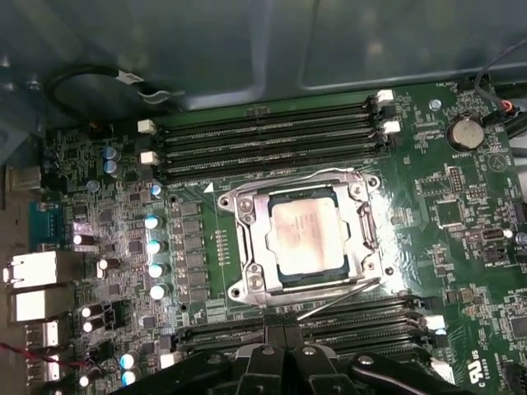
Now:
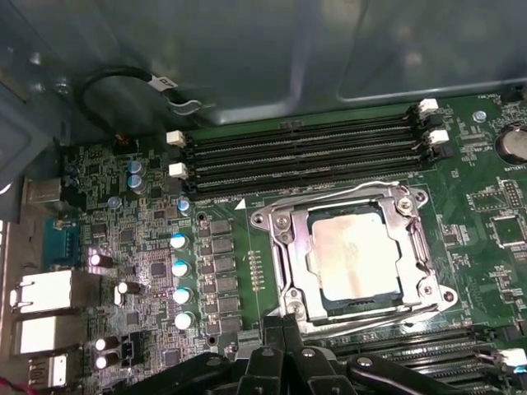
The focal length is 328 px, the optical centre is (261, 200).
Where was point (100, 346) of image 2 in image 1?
[86, 314]
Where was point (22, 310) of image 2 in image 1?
[15, 286]
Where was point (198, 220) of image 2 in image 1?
[170, 202]
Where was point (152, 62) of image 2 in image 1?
[119, 56]
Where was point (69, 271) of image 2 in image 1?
[54, 252]
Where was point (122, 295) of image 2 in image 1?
[103, 270]
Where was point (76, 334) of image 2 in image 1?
[65, 303]
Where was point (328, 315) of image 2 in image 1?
[284, 287]
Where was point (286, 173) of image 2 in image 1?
[251, 158]
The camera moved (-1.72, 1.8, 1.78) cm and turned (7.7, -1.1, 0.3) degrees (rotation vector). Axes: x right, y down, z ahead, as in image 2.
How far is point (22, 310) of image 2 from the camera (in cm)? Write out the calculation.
Match in image 1: (15, 286)
Lens distortion: small
Corrected for the turn = (15, 286) rotated by (-7.7, 1.1, -0.3) degrees = (14, 335)
Parallax in y = 335 - 310 = 25 px
Pixels from centre = 335 - 200 = 135 px
Depth = (focal length * move down - pixels from centre * move ahead) / parallax = (328 * 1.8 - 135 * 1.78) / 25 = (590.4 - 240.3) / 25 = 350.1 / 25 = 14.0 cm
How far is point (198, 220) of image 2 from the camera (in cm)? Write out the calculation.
Match in image 1: (170, 202)
Lens distortion: small
Corrected for the turn = (170, 202) rotated by (-7.7, 1.1, -0.3) degrees = (176, 247)
Parallax in y = 247 - 220 = 27 px
Pixels from centre = 247 - 200 = 47 px
Depth = (focal length * move down - pixels from centre * move ahead) / parallax = (328 * 1.8 - 47 * 1.78) / 27 = (590.4 - 83.66) / 27 = 506.74 / 27 = 18.8 cm
